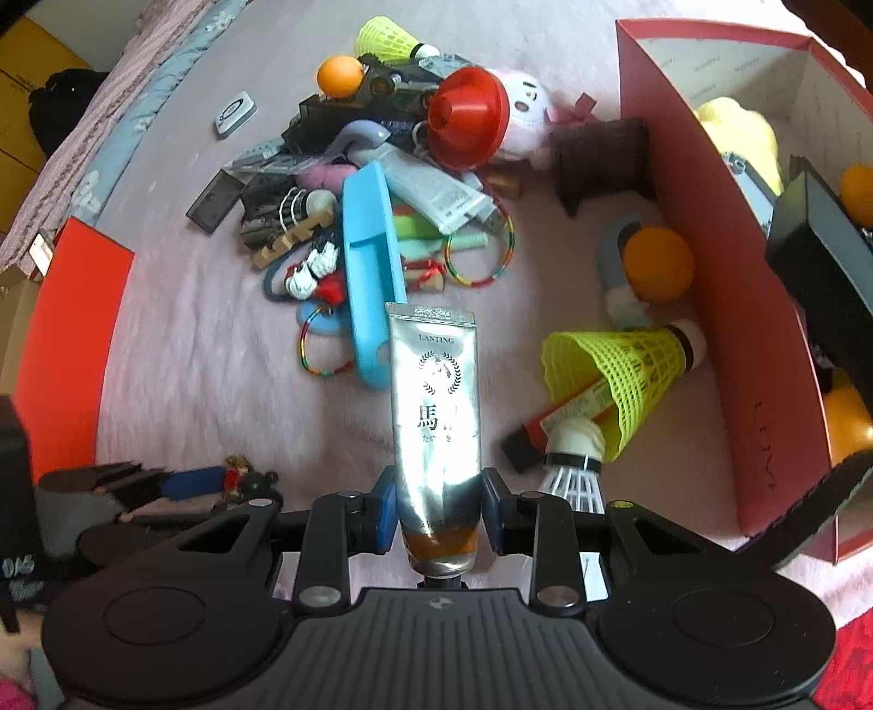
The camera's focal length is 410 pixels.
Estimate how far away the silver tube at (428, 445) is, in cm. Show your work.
Actual size ~ 2.8 cm
Edge pixels: (394, 447), (480, 443)
Size in the image = sqrt((480 - 394)**2 + (447 - 443)**2) = 86 px
Depth = focal length * actual size / size in the image = 410 * 2.8 / 86 = 13.3 cm
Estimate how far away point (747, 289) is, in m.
0.123
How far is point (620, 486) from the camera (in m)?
0.182
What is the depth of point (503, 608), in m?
0.054
